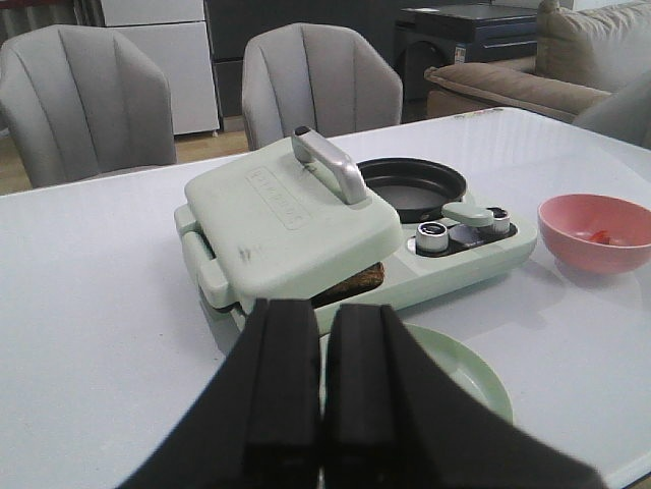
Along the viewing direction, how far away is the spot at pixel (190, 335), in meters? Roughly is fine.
about 0.51 meters
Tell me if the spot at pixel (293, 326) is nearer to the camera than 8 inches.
yes
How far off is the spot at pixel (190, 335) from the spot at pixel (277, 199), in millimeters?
about 164 millimeters
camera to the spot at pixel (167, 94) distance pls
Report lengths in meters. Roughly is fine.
about 1.64 meters
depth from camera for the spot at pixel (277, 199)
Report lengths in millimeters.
about 518 millimeters
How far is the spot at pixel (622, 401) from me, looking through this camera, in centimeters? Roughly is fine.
about 42 centimeters
